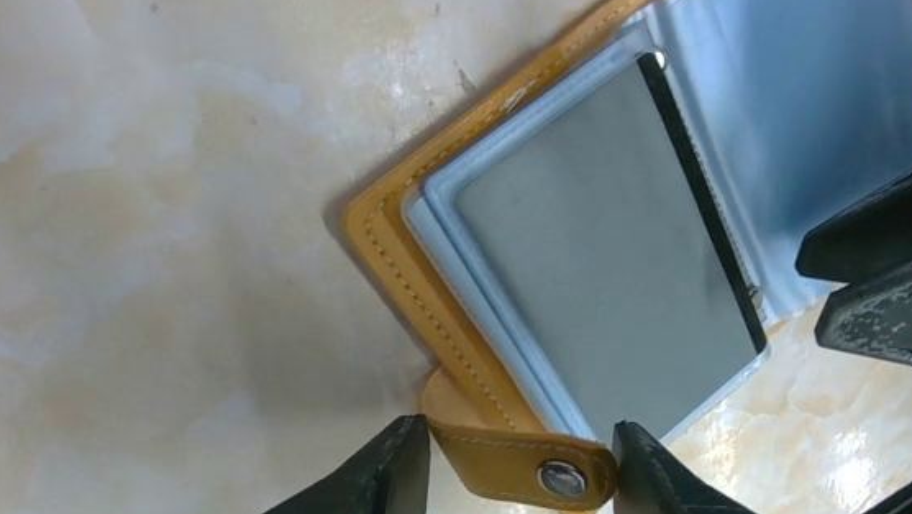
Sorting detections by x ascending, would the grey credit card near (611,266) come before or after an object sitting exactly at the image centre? After.
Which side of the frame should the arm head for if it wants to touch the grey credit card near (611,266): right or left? Right.
